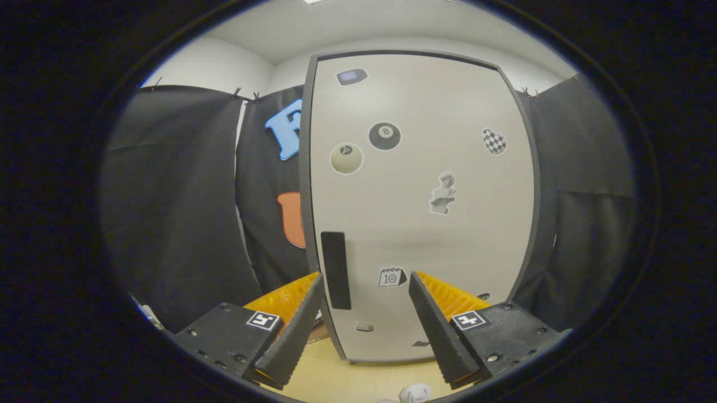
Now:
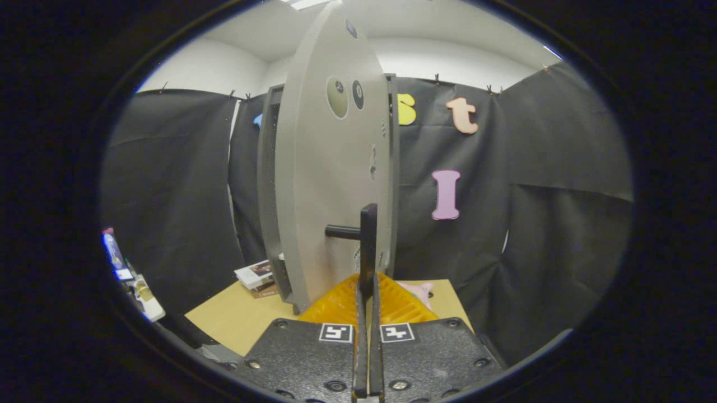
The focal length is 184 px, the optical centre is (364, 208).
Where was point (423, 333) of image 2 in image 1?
on the gripper
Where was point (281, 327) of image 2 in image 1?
on the gripper
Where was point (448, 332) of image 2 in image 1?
on the gripper
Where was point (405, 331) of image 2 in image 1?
on the gripper
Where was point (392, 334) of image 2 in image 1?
on the gripper
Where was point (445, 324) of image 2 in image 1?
on the gripper
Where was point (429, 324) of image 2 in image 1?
on the gripper
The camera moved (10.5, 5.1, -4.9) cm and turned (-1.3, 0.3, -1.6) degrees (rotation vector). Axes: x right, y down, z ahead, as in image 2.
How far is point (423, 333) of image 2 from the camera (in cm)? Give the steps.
In image 1: it moves with the camera, so can't triangulate
Depth by eye ~ 5.9 cm
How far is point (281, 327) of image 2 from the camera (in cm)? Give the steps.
In image 1: it moves with the camera, so can't triangulate
Depth by eye ~ 6.2 cm
